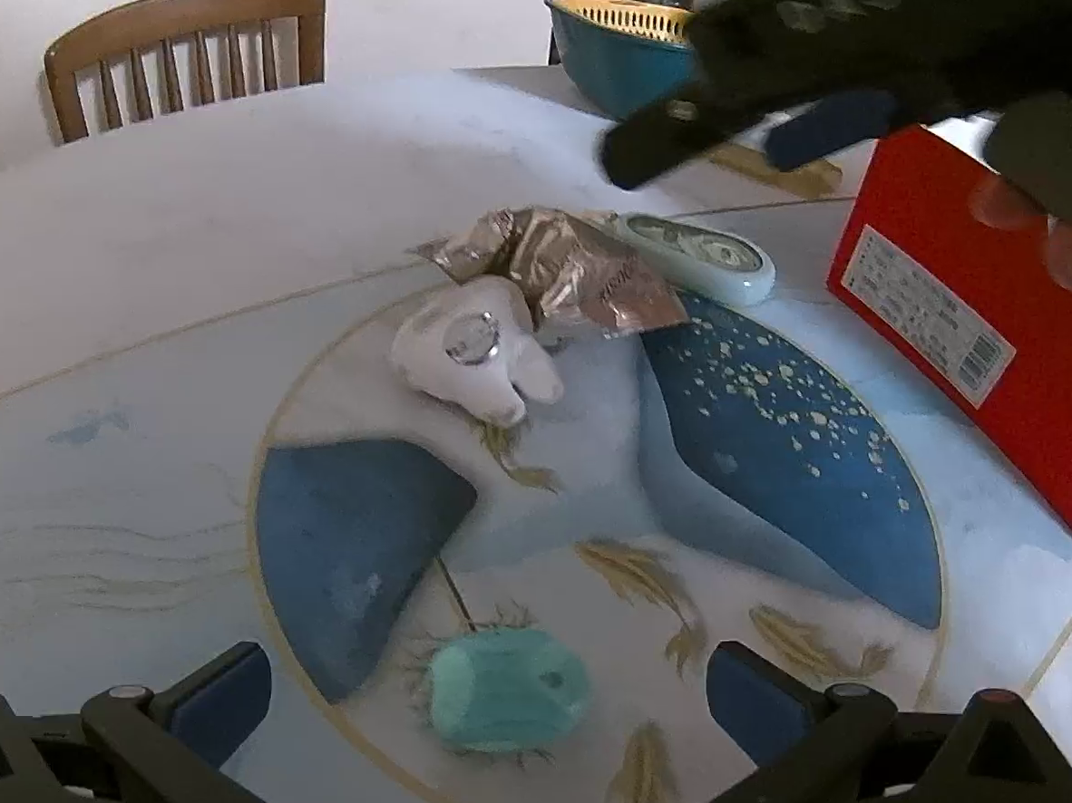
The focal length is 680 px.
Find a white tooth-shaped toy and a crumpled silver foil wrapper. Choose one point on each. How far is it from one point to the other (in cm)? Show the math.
White tooth-shaped toy: at (475, 350), depth ≈ 22.5 cm
Crumpled silver foil wrapper: at (570, 268), depth ≈ 22.9 cm
Offset in the image plane ≈ 4.5 cm
Depth offset = 22.9 - 22.5 = 0.4 cm
Total distance = √(offset in the image plane² + depth offset²) = √(4.5² + 0.4²) = 4.5 cm
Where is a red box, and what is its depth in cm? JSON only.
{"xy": [1015, 336], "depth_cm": 23.3}
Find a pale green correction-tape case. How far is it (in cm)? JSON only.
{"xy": [702, 255], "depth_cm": 30.4}
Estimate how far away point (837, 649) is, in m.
0.190
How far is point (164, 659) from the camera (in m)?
0.173
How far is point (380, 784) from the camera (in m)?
0.158
